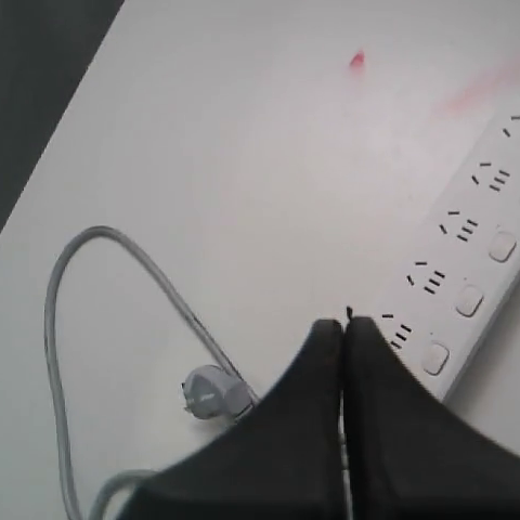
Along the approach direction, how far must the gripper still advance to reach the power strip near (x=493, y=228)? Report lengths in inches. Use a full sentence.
Counting only the direction the gripper points, the power strip near (x=493, y=228) is ahead of the jaw tips by 8.8 inches.
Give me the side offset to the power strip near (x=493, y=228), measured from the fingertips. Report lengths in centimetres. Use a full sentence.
Relative to the jaws, the side-to-side position of the power strip near (x=493, y=228) is 9.8 centimetres right.
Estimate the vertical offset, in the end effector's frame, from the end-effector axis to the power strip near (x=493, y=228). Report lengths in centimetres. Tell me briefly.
You'd move 4.4 centimetres down.
